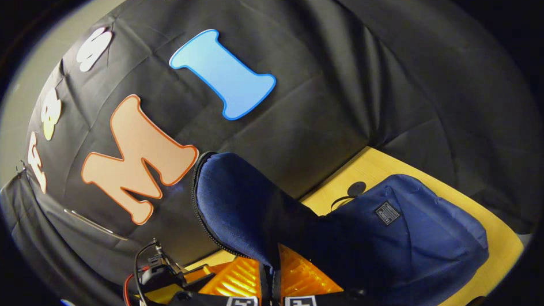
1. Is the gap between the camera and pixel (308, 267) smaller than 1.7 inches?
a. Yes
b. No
b
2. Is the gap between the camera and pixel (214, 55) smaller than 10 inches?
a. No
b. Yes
a
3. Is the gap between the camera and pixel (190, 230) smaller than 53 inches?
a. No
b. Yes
b
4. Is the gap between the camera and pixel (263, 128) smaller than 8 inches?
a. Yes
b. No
b
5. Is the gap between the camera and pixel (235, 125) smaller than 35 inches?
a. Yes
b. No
a
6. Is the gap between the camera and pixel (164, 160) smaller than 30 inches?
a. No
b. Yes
b
